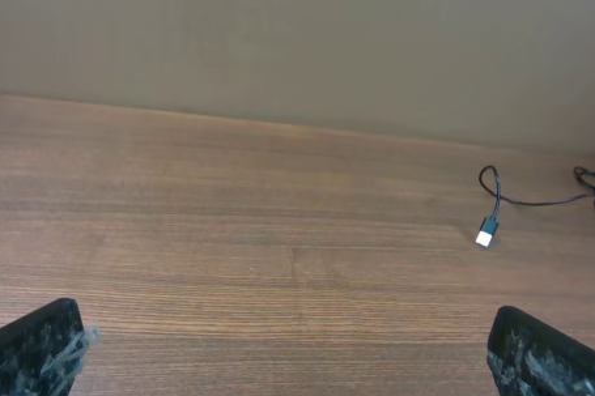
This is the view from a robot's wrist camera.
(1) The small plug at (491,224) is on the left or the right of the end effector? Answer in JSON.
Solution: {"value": "right"}
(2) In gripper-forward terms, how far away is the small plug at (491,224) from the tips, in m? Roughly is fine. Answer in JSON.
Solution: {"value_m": 0.31}
